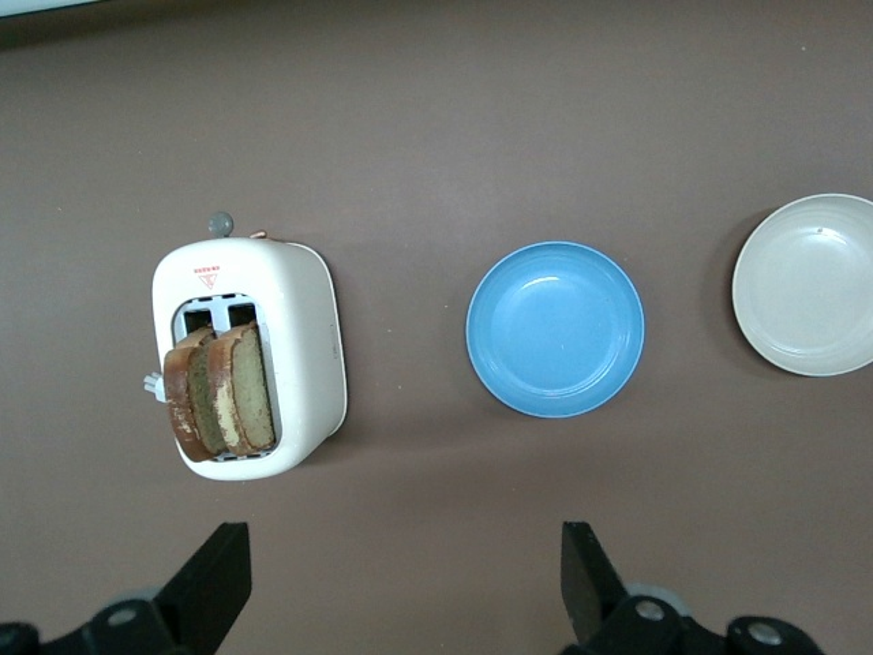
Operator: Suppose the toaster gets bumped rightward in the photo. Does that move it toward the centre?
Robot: Yes.
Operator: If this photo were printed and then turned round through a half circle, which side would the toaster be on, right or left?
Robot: Right.
